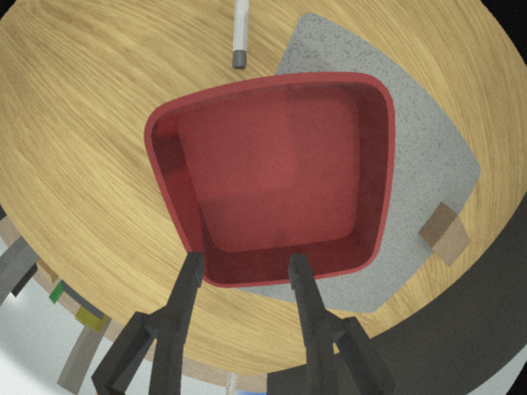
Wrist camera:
The fingertips would come level with the tray seen at (277, 173) after a forward move of 5.0 centimetres.
To bring the fingertips to the box seen at (445, 234), the gripper must move 20.6 centimetres right, 0.5 centimetres up and 1.3 centimetres forward.
From the hand's current position, pixel (133, 199) is to the left.
The approach-axis offset between the TCP and pixel (133, 199) is 6.2 centimetres.
Judging by the wrist camera, the tool tip reaches alignment with the tray seen at (277, 173) by moving up.
